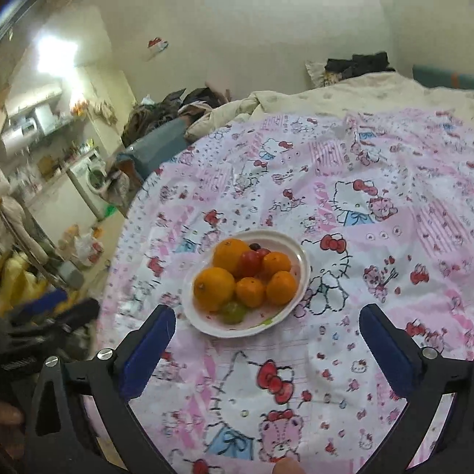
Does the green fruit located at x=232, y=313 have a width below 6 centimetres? yes
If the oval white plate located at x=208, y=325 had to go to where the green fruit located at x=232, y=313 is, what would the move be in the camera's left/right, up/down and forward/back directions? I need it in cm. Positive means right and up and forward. (3, 2, 0)
